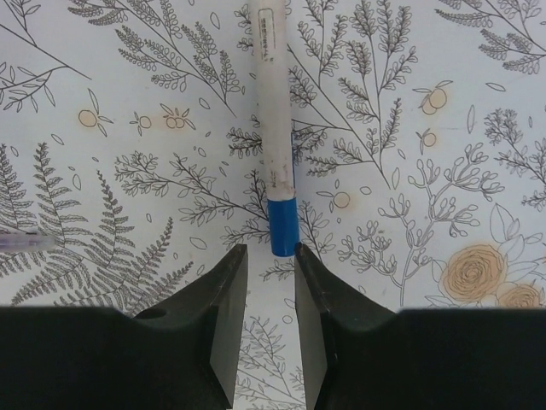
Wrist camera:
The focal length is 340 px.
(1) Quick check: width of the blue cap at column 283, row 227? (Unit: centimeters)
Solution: 1.5 centimeters, roughly.
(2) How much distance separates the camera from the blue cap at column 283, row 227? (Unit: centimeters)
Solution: 17.2 centimeters, roughly.
